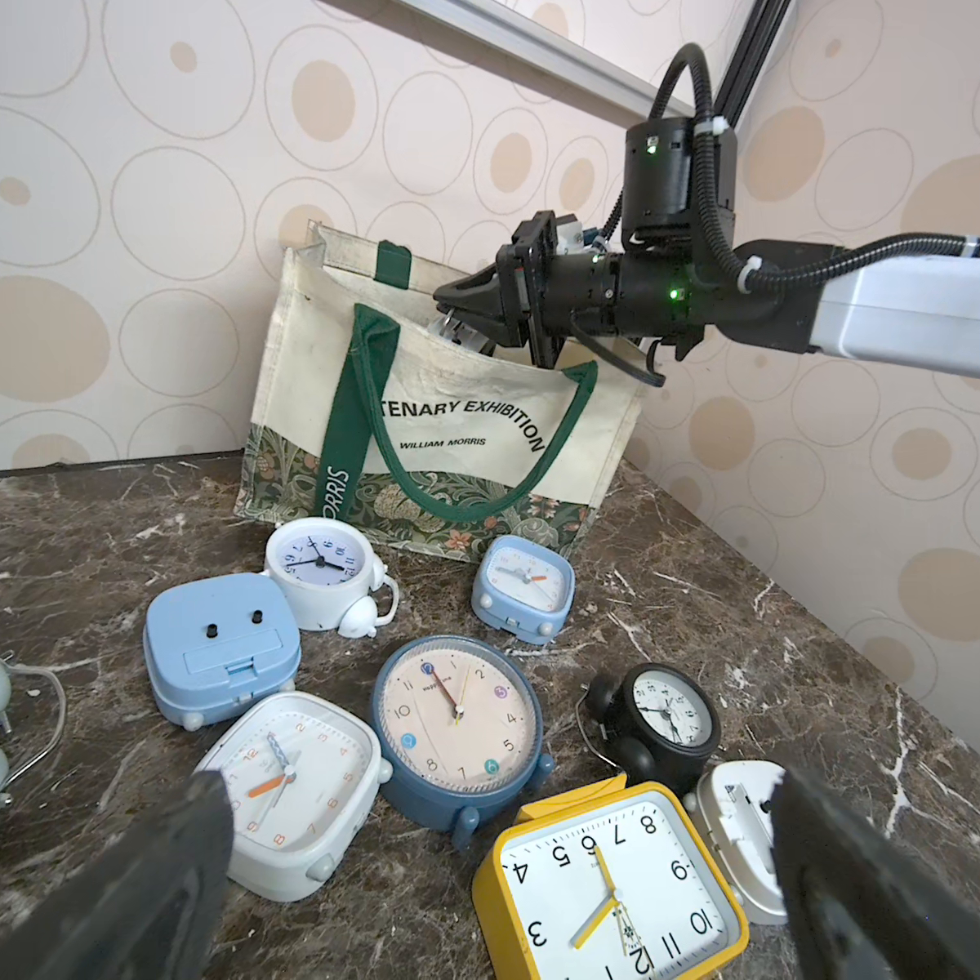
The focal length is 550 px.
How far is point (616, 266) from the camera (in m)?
0.386
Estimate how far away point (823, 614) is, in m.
0.751
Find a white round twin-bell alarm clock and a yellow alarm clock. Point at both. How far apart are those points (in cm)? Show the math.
White round twin-bell alarm clock: pixel (326, 569), depth ≈ 45.6 cm
Yellow alarm clock: pixel (599, 889), depth ≈ 32.8 cm
Offset in the image plane ≈ 26.1 cm
Depth offset = 45.6 - 32.8 = 12.8 cm
Total distance = √(offset in the image plane² + depth offset²) = √(26.1² + 12.8²) = 29.1 cm
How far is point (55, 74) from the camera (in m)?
0.386
